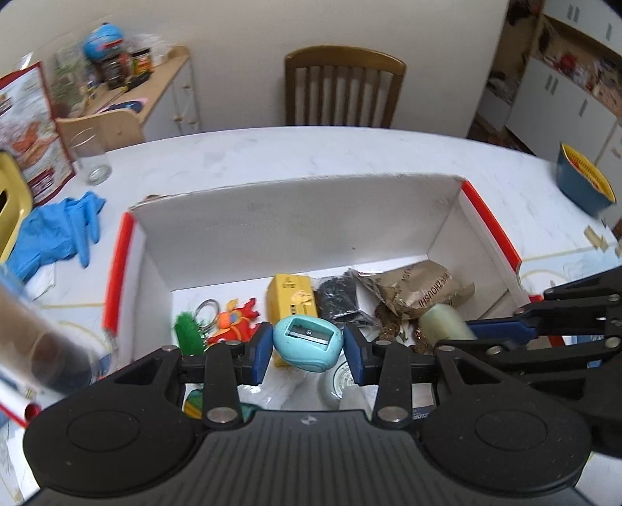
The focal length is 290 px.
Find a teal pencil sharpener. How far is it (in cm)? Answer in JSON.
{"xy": [310, 343], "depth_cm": 14.7}
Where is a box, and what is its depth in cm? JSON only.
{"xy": [184, 250], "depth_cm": 22.7}
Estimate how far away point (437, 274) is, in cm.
23.0
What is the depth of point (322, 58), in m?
0.833
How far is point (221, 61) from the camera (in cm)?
83.4
